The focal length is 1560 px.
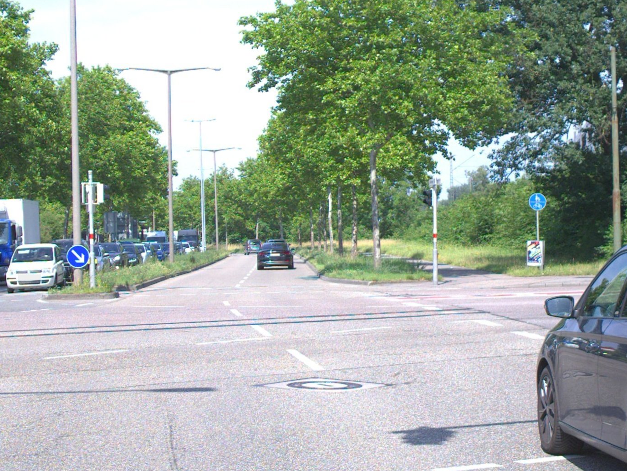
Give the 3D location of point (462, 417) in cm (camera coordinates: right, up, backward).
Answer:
(117, -142, -1234)

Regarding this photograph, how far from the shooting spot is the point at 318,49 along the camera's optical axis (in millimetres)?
56311

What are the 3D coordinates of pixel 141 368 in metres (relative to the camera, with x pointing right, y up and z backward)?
(-1.87, -1.43, -16.93)

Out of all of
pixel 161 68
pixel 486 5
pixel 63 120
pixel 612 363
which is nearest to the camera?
pixel 612 363

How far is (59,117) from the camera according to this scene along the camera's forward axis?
74291 mm

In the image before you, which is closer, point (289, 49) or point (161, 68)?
point (289, 49)

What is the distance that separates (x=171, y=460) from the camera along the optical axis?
1007 centimetres

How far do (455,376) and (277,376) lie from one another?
180 cm

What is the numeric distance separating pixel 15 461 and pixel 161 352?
9077 millimetres

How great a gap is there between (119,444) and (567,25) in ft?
180

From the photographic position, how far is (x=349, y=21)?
55.6m

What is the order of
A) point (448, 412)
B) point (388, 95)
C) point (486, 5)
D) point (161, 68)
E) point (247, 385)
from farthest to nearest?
point (161, 68) > point (486, 5) > point (388, 95) > point (247, 385) > point (448, 412)

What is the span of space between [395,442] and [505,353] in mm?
8022

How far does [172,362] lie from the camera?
17.7 metres

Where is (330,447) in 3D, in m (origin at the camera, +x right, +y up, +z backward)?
(0.12, -1.44, -10.73)

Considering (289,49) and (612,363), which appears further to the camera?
(289,49)

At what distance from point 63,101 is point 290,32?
72.1 ft

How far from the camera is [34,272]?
48729 mm

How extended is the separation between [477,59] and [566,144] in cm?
866

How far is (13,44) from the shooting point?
59274 mm

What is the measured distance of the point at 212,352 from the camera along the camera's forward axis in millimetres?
19238

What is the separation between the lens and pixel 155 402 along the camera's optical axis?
13.4 meters

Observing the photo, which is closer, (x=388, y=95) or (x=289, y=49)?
(x=388, y=95)
